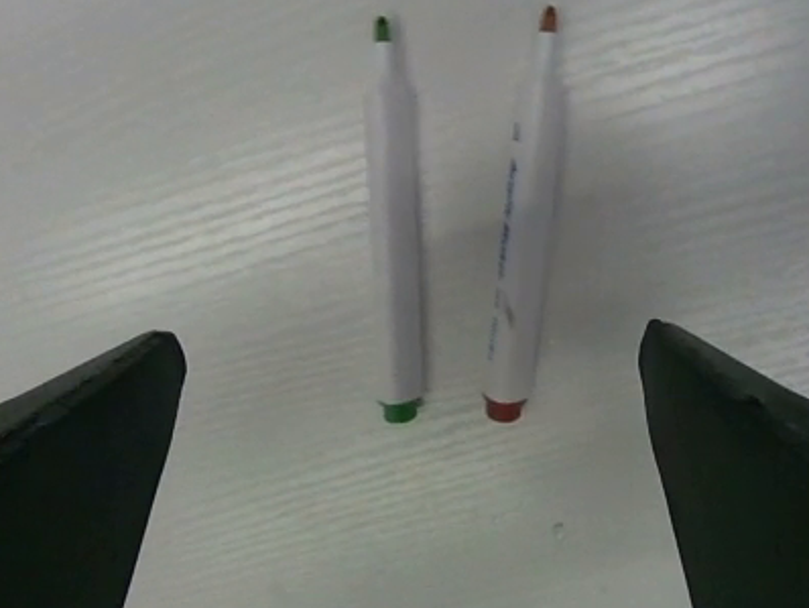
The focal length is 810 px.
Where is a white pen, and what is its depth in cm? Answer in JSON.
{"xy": [539, 108], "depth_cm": 21.3}
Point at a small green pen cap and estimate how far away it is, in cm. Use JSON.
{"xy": [399, 413], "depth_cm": 22.8}
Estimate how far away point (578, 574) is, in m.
0.229
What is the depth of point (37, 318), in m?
0.248
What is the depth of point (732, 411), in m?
0.103
